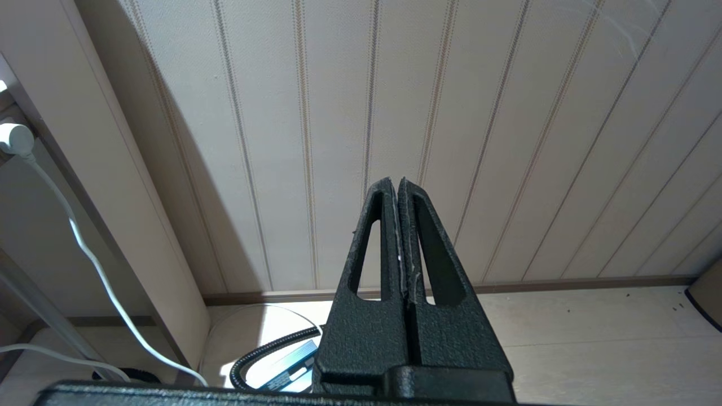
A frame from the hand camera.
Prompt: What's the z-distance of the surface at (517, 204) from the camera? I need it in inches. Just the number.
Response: 37.5

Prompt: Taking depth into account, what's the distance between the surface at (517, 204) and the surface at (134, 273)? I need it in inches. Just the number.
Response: 35.0

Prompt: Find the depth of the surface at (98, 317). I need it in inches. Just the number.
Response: 41.7

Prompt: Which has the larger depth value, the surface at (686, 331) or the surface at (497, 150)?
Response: surface at (686, 331)

